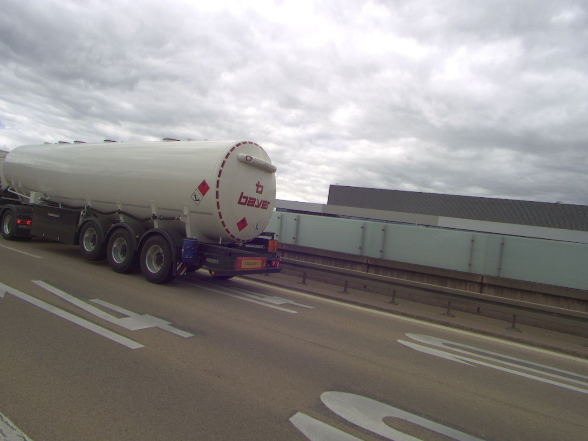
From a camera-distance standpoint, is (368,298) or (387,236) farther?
(387,236)

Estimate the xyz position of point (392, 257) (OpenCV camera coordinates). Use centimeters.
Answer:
(284, 103, 1048)

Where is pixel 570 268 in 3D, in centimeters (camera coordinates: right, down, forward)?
(635, 105, 842)

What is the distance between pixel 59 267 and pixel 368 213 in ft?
193

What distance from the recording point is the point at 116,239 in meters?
8.68

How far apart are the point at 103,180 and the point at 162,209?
226cm

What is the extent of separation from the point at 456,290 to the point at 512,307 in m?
1.13

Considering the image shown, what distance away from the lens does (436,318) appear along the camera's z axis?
8.11 meters

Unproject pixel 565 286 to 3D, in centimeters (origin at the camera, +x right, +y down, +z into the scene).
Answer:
(624, 147, 844)

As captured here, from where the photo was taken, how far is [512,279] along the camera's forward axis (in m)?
9.01

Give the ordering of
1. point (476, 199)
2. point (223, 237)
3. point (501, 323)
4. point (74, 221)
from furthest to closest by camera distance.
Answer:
point (476, 199) > point (74, 221) > point (501, 323) > point (223, 237)

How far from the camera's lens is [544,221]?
6072 centimetres

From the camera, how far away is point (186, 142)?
29.7ft

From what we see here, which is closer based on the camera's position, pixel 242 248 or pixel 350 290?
pixel 242 248

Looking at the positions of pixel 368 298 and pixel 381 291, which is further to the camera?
pixel 381 291

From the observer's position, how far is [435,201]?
6752 cm

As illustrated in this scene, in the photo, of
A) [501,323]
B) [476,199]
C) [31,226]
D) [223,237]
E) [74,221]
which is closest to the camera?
[223,237]

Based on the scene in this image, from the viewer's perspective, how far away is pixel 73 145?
11314 mm

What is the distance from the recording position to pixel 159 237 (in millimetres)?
8343

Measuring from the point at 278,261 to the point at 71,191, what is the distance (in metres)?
6.41

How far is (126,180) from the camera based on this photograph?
8.80 meters

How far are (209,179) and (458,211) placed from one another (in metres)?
66.2

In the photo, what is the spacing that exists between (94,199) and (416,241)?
28.8 ft
